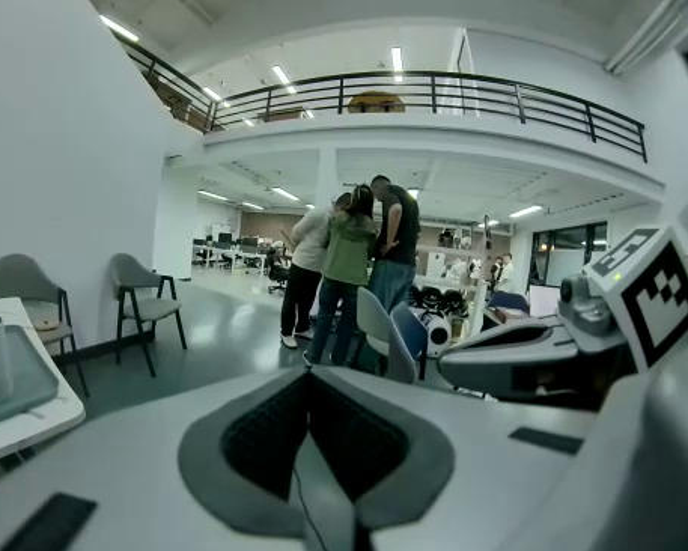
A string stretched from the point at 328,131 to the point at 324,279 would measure 2.28 meters.
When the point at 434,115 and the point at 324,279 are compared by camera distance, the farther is the point at 434,115.
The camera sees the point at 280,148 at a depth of 3.05 meters.
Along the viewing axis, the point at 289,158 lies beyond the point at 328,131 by 0.67 meters.
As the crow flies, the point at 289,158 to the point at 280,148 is 0.47 meters.
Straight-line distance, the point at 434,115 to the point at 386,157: 0.89 meters.
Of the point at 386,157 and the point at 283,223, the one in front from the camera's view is the point at 386,157.
